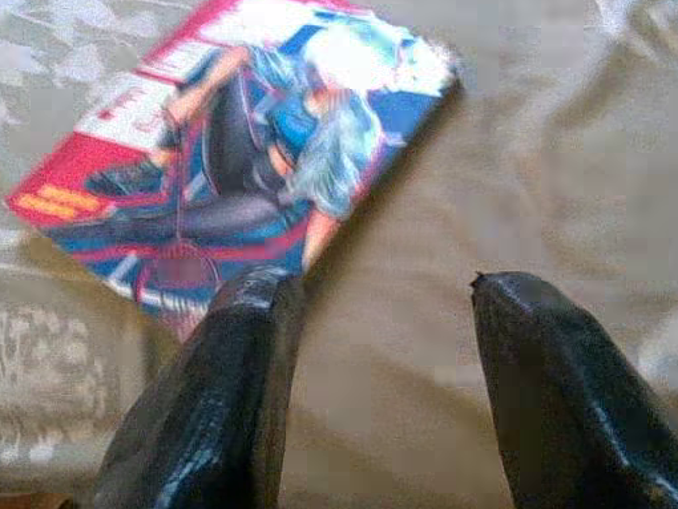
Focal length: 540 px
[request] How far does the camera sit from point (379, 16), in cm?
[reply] 27.8 cm
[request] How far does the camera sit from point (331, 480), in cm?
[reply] 24.2 cm
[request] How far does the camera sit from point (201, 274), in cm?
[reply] 22.8 cm
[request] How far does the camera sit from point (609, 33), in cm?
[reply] 26.8 cm
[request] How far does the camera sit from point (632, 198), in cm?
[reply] 24.2 cm
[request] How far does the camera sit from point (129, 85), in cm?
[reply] 26.1 cm
